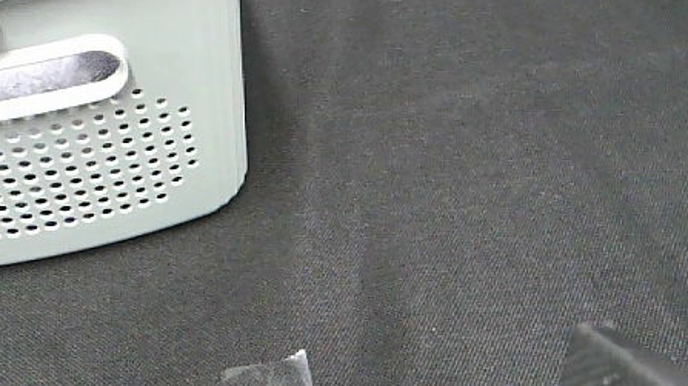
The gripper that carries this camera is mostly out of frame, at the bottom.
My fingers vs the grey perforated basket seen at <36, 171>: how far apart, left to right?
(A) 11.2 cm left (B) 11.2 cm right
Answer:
A
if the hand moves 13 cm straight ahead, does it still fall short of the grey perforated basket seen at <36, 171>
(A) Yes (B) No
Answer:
A
